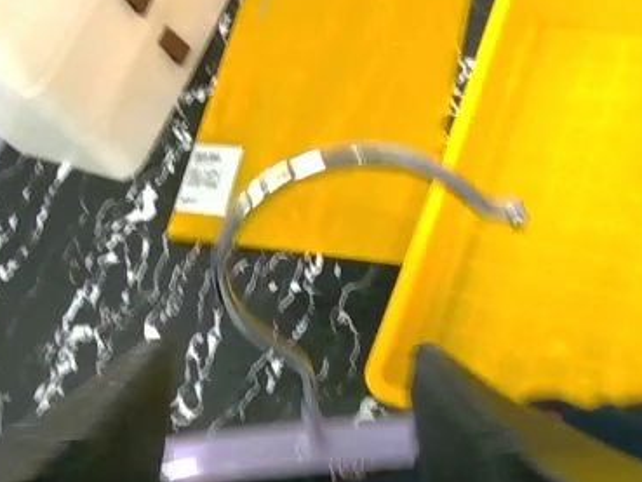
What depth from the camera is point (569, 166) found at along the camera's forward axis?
545 millimetres

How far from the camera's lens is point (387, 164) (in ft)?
1.927

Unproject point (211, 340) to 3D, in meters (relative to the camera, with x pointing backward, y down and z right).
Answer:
(-0.590, 0.087, -0.096)

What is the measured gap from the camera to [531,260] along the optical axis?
52.5cm

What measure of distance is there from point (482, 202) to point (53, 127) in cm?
38.9

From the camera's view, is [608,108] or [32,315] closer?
[608,108]

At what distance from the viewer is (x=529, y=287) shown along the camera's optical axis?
51.7 centimetres

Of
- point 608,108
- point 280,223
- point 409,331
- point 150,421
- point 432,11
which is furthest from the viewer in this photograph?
point 432,11

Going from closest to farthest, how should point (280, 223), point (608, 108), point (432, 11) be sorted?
point (608, 108), point (280, 223), point (432, 11)

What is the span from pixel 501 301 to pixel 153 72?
40.1cm

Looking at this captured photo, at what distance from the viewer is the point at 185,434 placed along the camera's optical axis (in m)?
0.562

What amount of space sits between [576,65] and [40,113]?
0.461 m

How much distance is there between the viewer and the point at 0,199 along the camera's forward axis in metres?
0.747

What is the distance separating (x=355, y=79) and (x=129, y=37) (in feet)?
0.702

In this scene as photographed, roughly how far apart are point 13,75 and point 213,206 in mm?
199

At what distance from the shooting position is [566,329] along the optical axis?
1.629ft

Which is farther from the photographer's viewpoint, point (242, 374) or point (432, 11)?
point (432, 11)

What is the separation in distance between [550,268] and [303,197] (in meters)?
0.219

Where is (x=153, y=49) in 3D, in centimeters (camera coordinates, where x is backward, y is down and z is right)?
(-66.6, -18.6, -16.4)

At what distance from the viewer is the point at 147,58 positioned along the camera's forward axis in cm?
66.0

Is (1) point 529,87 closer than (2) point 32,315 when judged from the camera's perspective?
Yes

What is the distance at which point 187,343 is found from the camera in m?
0.597

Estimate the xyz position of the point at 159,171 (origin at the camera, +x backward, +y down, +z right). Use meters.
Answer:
(-0.686, -0.070, -0.164)
